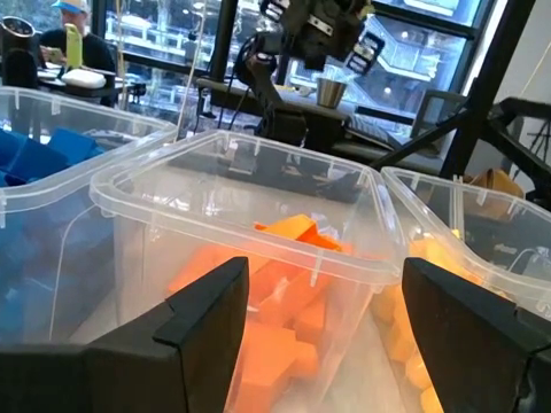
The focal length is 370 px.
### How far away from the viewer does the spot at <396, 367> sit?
The depth is 0.318 m.

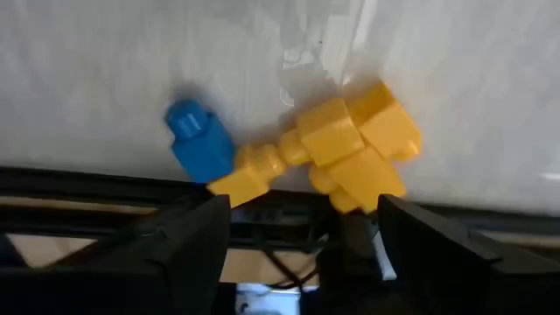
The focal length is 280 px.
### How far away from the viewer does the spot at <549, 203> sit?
The depth is 0.300 m.

